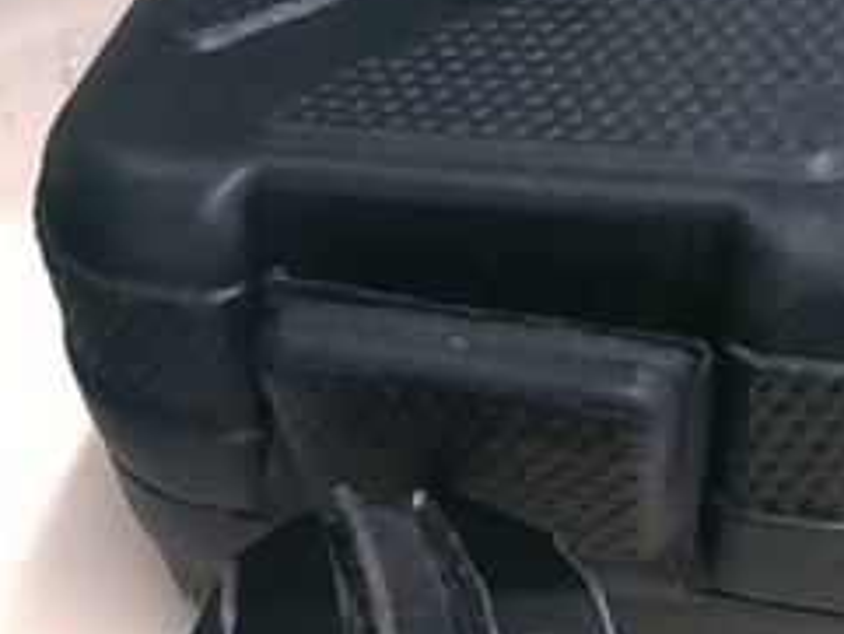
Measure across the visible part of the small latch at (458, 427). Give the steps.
True span ≈ 3.1 cm
Opposite edges: (269, 398), (701, 466)
Span in pixels = √((701 - 269)² + (466 - 398)²) = 437 px
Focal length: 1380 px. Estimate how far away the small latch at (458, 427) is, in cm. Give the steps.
Depth = focal length × true span / span in pixels = 1380 × 3.1 / 437 = 9.8 cm
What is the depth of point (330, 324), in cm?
9.6
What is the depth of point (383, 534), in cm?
8.2
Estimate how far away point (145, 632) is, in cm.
14.5
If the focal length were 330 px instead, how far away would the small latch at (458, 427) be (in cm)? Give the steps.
Depth = focal length × true span / span in pixels = 330 × 3.1 / 437 = 2.3 cm
